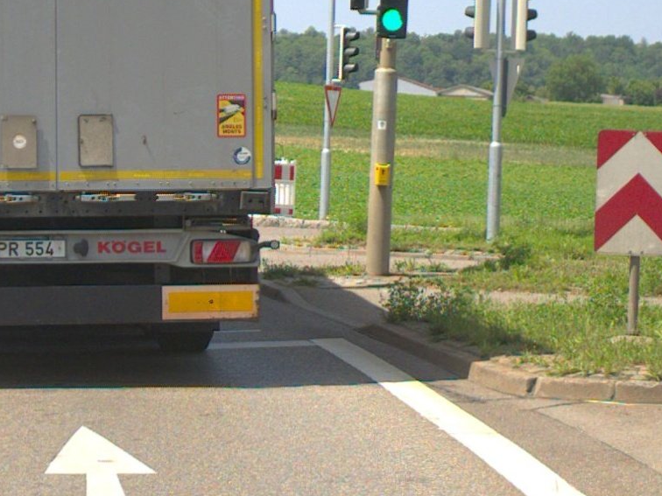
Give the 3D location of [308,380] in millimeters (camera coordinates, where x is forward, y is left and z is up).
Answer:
(17904, 134, -779)

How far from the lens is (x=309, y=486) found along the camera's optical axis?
43.0 feet

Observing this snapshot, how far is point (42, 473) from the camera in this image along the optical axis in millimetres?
13340

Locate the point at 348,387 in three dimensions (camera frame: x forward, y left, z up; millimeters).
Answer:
(17420, -103, -806)

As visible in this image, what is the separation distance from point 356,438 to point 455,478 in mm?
1707

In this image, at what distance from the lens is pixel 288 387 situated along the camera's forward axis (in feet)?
57.4

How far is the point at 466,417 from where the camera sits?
15.9m

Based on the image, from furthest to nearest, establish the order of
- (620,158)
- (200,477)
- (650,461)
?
1. (620,158)
2. (650,461)
3. (200,477)

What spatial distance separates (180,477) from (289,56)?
4210mm

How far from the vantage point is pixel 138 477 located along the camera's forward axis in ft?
43.7

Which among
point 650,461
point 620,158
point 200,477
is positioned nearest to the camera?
point 200,477

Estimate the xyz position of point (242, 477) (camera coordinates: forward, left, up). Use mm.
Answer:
(13329, 395, -1010)

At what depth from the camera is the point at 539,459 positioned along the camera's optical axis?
46.4ft

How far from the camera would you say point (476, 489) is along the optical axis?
43.2ft

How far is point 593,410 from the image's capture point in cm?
1615

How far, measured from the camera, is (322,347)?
2053 cm

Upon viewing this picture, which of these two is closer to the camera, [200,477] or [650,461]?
[200,477]

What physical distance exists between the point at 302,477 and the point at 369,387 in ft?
13.2

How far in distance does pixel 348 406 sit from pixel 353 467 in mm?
2555

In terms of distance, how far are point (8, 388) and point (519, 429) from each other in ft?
11.1

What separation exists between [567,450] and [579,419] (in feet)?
4.41
